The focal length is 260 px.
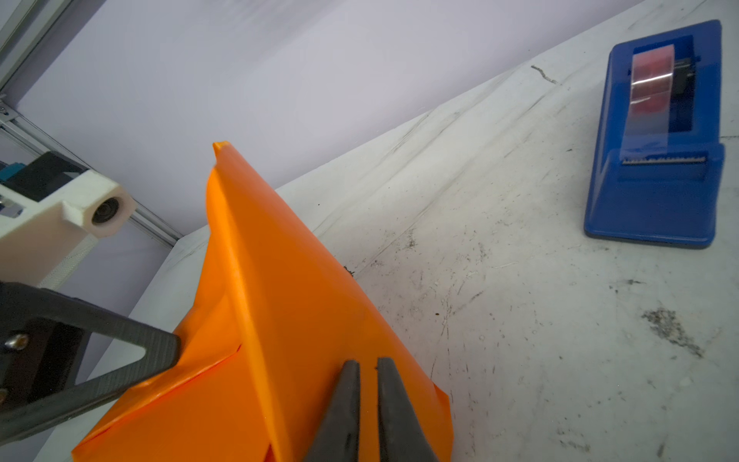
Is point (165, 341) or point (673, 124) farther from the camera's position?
point (673, 124)

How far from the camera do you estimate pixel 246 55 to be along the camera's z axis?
1.386 ft

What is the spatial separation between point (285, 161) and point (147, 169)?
0.314 meters

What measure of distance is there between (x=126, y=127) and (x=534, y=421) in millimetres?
730

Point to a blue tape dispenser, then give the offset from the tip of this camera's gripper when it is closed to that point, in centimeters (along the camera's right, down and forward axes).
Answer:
[655, 160], offset (16.5, -8.4, 5.2)

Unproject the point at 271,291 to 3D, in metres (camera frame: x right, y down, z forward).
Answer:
(-0.027, 0.019, 0.076)

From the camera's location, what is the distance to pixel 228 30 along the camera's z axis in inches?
15.82

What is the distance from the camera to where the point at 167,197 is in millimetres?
618

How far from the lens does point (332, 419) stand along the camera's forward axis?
0.066 meters

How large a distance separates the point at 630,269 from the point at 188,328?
288mm

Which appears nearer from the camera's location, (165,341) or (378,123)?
(165,341)

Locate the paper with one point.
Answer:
[299, 320]

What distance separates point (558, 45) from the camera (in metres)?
0.376

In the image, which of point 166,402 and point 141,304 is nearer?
point 166,402

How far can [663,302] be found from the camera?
0.519ft

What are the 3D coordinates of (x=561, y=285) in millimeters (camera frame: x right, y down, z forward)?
(144, 43, 190)

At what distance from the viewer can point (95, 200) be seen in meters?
0.160

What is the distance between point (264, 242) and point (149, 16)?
52.3 cm

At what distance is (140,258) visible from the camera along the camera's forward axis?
61.8 centimetres
